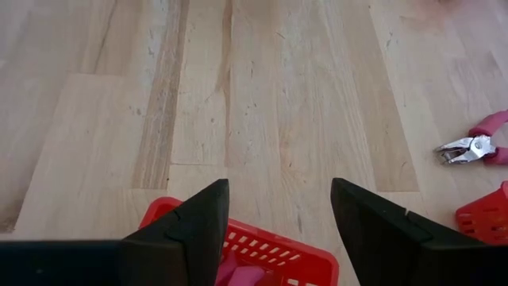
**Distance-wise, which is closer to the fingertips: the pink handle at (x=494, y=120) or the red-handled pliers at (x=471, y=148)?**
the red-handled pliers

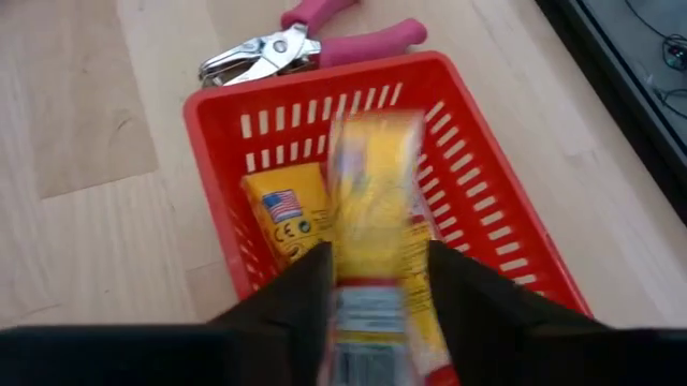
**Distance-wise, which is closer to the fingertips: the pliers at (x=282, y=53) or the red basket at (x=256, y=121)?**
the red basket

